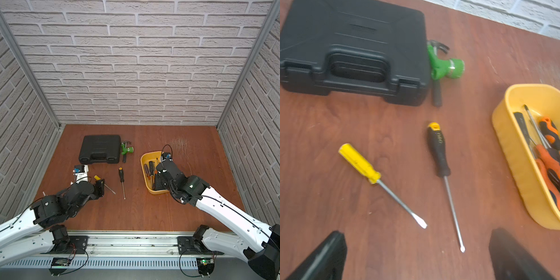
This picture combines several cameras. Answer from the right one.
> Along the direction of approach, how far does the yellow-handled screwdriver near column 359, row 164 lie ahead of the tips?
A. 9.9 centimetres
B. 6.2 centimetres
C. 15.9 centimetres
C
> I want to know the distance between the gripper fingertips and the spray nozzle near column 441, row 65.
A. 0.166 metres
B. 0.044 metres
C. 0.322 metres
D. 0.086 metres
C
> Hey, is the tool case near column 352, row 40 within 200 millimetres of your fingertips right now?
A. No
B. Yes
A
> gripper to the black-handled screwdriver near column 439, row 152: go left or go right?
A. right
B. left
A
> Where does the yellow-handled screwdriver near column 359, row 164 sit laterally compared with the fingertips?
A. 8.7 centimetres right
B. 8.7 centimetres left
B
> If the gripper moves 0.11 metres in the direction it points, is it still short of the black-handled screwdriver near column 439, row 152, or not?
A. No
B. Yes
B
